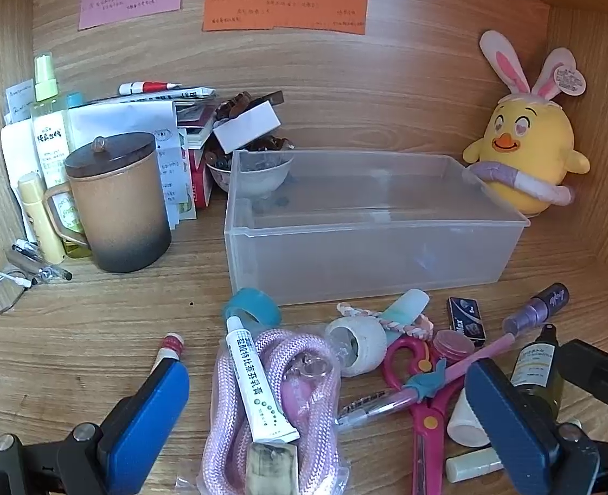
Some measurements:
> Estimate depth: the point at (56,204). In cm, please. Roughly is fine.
Looks like 26 centimetres.
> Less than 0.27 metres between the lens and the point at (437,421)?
Yes
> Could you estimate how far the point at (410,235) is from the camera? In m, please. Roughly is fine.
Roughly 0.24 metres.
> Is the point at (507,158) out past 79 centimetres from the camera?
No
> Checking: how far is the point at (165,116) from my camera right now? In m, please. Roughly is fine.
I'd estimate 0.28 metres.
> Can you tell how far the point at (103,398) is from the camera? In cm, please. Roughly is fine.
I'd estimate 18 centimetres.
